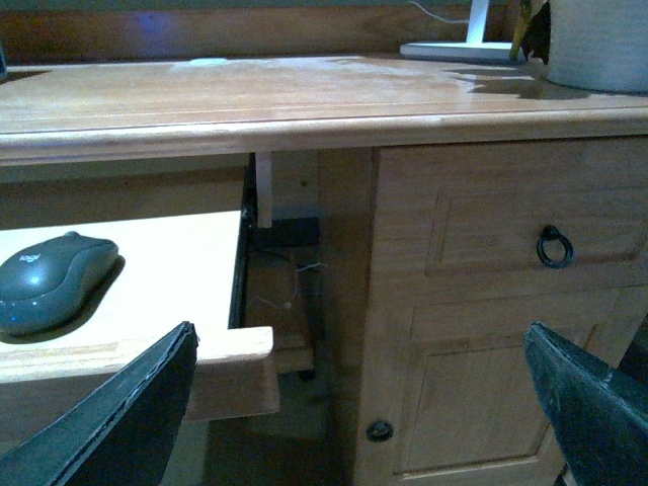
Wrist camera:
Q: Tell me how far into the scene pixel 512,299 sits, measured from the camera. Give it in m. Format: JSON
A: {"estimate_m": 0.490}
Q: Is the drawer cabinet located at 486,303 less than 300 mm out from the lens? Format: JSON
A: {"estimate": false}
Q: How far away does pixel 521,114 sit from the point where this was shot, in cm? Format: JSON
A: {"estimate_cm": 35.7}
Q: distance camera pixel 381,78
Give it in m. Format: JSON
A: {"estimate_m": 0.518}
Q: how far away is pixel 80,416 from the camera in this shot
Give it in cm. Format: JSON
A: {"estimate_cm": 6.7}
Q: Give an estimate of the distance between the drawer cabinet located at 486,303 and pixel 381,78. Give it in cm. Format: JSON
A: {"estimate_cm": 31.3}
